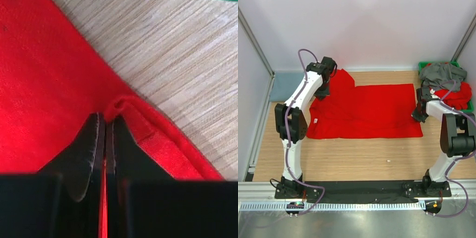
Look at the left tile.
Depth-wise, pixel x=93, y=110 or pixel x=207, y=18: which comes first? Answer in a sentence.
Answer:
Weighing pixel x=93, y=110 against pixel x=207, y=18 for camera distance, the nearer is pixel x=207, y=18.
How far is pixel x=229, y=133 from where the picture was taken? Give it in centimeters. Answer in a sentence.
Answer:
The depth at pixel x=229, y=133 is 15.6 centimeters.
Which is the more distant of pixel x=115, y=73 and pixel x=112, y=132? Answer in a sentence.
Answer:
Of pixel x=115, y=73 and pixel x=112, y=132, the more distant from the viewpoint is pixel x=115, y=73.
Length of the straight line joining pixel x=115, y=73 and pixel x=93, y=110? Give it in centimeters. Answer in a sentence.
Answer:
Pixel x=115, y=73 and pixel x=93, y=110 are 1.9 centimeters apart.
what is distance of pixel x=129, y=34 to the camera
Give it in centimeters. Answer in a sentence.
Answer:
The estimated depth of pixel x=129, y=34 from the camera is 13.7 centimeters.
